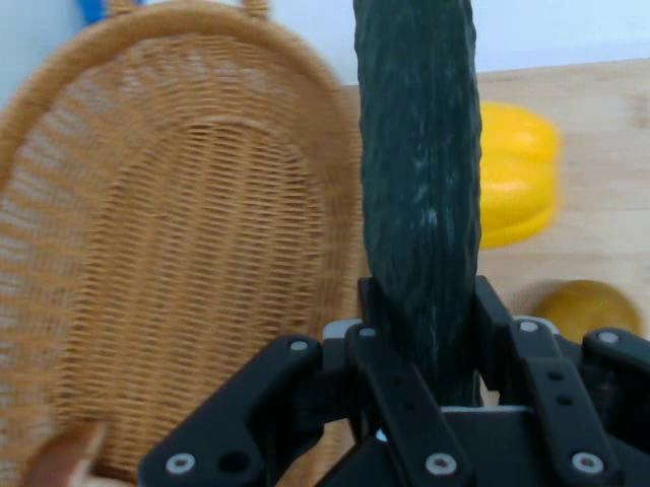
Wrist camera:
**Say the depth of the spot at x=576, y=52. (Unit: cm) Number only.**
38.4

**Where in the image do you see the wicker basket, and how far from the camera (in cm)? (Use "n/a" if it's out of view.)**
x=173, y=264, 41.1 cm

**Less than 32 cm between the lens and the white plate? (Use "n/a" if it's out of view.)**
n/a

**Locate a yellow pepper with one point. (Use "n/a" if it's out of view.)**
x=516, y=172

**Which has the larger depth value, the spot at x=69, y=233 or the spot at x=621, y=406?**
spot at x=69, y=233

